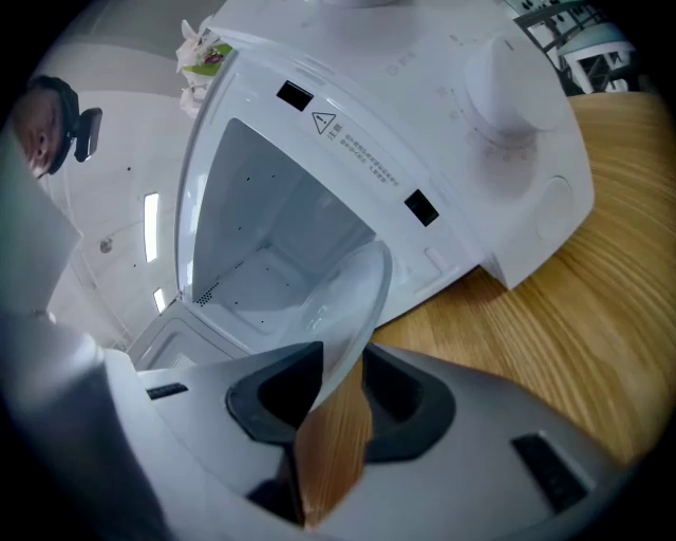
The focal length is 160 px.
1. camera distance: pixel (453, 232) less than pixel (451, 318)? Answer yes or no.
yes
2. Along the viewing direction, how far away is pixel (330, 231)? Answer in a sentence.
Judging by eye, pixel (330, 231) is 364 mm from the camera.
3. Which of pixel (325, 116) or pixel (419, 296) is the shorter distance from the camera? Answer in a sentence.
Between pixel (419, 296) and pixel (325, 116), the nearer to the camera turns out to be pixel (325, 116).
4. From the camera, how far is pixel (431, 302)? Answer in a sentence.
Relative to the camera, pixel (431, 302) sits at a depth of 137 mm.
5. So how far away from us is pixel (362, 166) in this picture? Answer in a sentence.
Seen from the camera, pixel (362, 166) lies at a depth of 81 mm.
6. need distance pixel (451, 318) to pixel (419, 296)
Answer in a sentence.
Measured in 3D, the distance from pixel (451, 318) to pixel (419, 296) is 32 mm.
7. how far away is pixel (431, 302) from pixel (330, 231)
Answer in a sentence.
The direct distance between pixel (330, 231) and pixel (431, 302) works out to 277 mm.
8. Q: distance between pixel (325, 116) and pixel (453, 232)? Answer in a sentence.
Measured in 3D, the distance from pixel (325, 116) to pixel (453, 232) is 103 mm.
